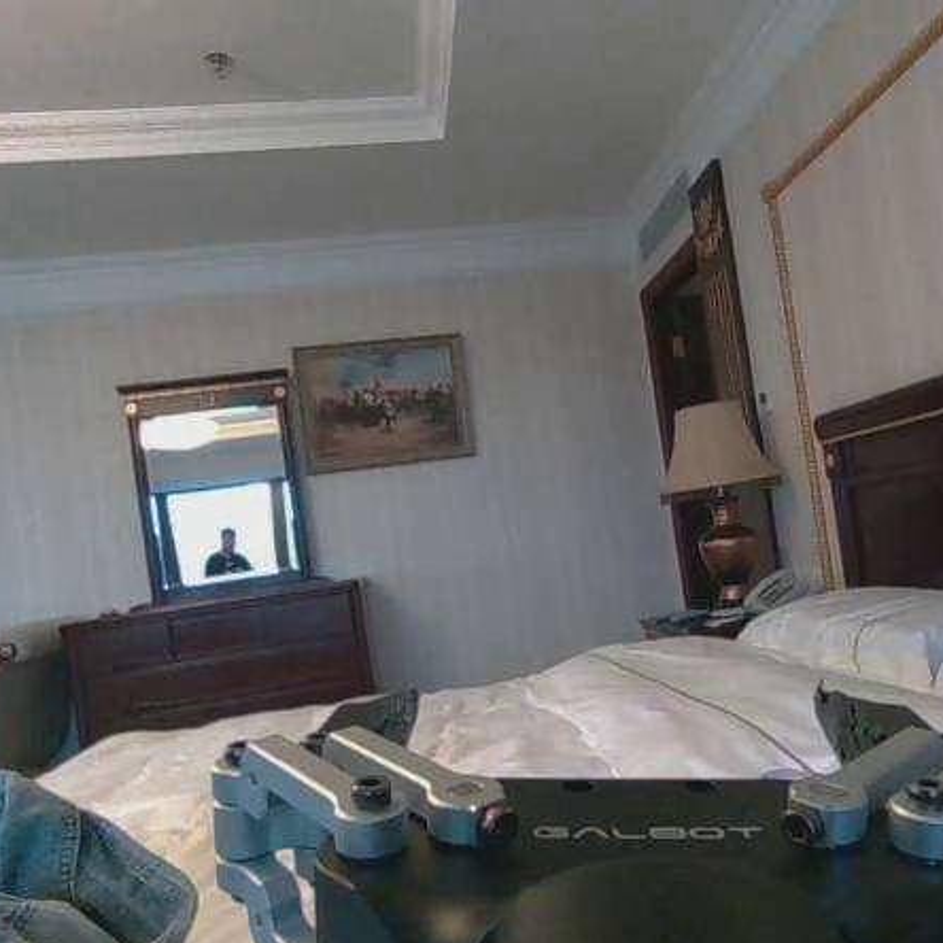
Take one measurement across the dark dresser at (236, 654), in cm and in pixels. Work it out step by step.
True span ≈ 113.6 cm
Opposite edges: (72, 684), (365, 632)
Apparent span = √((365 − 72)² + (684 − 632)²) = 298 px
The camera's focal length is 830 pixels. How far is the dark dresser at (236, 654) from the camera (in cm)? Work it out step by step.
Distance = focal length × true span / apparent span = 830 × 113.6 / 298 = 316.4 cm
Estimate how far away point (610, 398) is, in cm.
421.0
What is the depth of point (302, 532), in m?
3.853
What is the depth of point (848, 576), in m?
2.467
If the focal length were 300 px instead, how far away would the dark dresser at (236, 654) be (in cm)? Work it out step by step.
Distance = focal length × true span / apparent span = 300 × 113.6 / 298 = 114.4 cm
